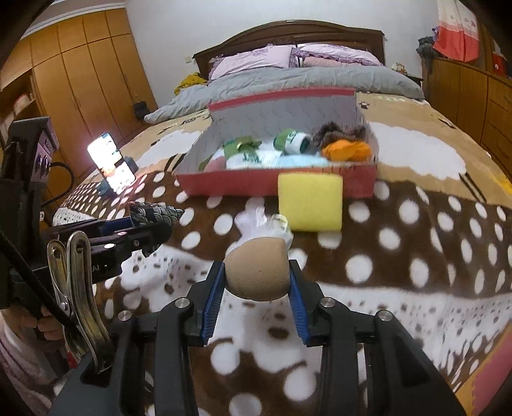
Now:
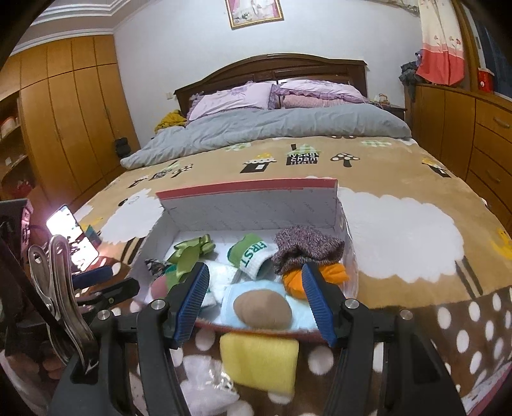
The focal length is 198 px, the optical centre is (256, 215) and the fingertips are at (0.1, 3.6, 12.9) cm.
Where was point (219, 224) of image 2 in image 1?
[261, 131]
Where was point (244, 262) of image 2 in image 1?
[288, 140]
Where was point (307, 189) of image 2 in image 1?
[334, 97]
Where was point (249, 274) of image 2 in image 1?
[294, 149]
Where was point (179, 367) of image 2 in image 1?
[229, 233]
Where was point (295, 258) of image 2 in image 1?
[331, 132]
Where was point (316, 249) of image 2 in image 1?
[345, 129]
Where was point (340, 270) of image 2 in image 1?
[365, 145]
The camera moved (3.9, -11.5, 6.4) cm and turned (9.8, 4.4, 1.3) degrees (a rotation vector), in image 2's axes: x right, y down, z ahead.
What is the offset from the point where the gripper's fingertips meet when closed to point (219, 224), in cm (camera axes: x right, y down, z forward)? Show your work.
Match in image 1: (261, 131)
Lens distortion: too large to triangulate
Depth ≈ 31.7 cm
Right of the camera ≈ -6.1 cm
Down from the camera ≈ 1.6 cm
From the fingertips = (right, down, depth) - fingertips = (-6.1, 1.6, 31.7) - (0.1, 3.6, 12.9) = (-6.2, -2.0, 18.8) cm
Between the fingers? no
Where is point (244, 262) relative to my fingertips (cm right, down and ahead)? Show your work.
Match in image 1: (288, 140)
Lens distortion: too large to triangulate
Depth ≈ 22.4 cm
Right of the camera ≈ -1.4 cm
Down from the camera ≈ 5.5 cm
From the fingertips = (right, down, depth) - fingertips = (-1.4, 5.5, 22.4) - (0.1, 3.6, 12.9) = (-1.5, 1.9, 9.5) cm
Between the fingers? no
